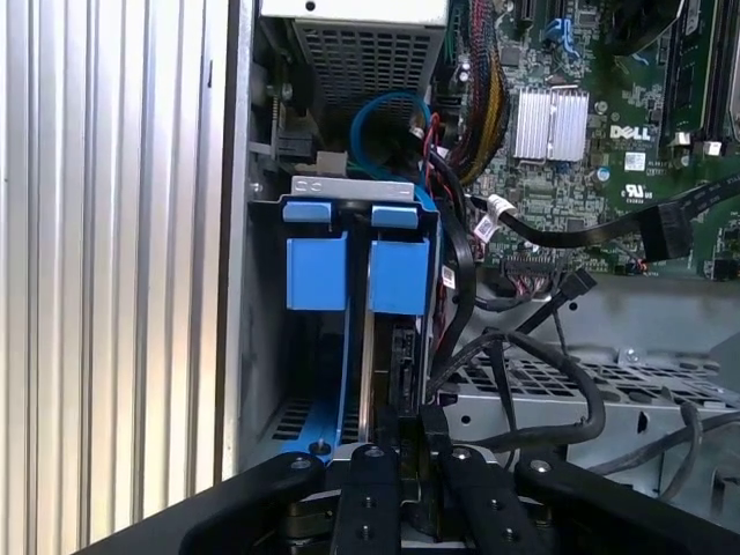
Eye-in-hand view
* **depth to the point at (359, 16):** 14.9 cm
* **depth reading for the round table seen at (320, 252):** not in frame
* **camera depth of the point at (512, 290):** 29.9 cm
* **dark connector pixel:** (404, 365)
